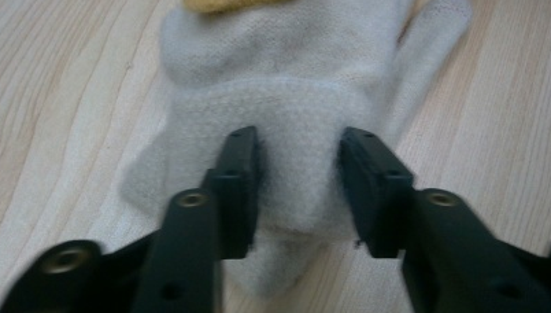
1. From the camera's point of view, is the point at column 118, row 261 or the grey glove at column 292, row 62 farther away?
(A) the point at column 118, row 261
(B) the grey glove at column 292, row 62
B
2. From the camera's point of view, is the point at column 96, row 11 or the point at column 518, row 245 farther away?
(A) the point at column 96, row 11
(B) the point at column 518, row 245
A
3. From the camera's point of view, is the point at column 428, row 69 or the point at column 322, row 137 farther away?
(A) the point at column 428, row 69
(B) the point at column 322, row 137
A
4. From the camera's point of view, is the point at column 295, row 125 or the point at column 3, row 231 farther away?
(A) the point at column 295, row 125
(B) the point at column 3, row 231
B
5. Give the 3D distance separating the point at column 428, row 69 and the point at column 3, row 231.
(A) 201.8 cm
(B) 92.0 cm
(C) 41.9 cm
(D) 19.1 cm
D
